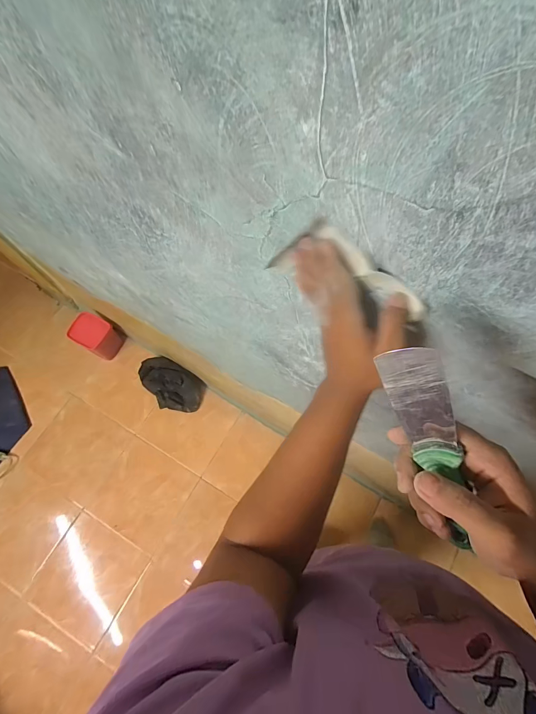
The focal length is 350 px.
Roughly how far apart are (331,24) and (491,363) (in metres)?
0.29

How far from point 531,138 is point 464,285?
0.12 metres

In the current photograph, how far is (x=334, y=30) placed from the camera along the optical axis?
171mm

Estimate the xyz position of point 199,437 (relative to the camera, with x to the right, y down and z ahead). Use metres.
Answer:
(-0.263, 0.310, 1.329)

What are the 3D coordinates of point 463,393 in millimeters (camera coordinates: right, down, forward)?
(222, 41, 393)

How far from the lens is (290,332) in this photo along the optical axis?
1.681 feet

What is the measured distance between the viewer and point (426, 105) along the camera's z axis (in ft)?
0.58

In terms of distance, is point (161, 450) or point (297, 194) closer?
point (297, 194)

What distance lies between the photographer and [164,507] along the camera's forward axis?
1.26 m

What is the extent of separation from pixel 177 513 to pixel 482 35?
1366 mm

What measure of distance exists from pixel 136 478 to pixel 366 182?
4.325 ft

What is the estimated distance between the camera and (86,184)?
46.3cm

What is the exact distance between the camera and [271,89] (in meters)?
0.21

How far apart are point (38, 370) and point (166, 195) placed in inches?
52.45

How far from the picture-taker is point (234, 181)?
30.2 centimetres

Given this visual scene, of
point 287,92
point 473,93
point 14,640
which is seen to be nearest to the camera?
point 473,93

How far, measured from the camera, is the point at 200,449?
1.32m

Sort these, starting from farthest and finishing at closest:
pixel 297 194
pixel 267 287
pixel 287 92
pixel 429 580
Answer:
1. pixel 267 287
2. pixel 429 580
3. pixel 297 194
4. pixel 287 92

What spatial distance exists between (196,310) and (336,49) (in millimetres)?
518

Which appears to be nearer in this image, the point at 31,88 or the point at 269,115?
the point at 269,115

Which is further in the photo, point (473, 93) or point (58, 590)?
point (58, 590)

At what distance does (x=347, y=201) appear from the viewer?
25.4 centimetres

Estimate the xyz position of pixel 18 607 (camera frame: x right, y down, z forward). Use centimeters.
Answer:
(-82.6, 82.8, 114.2)
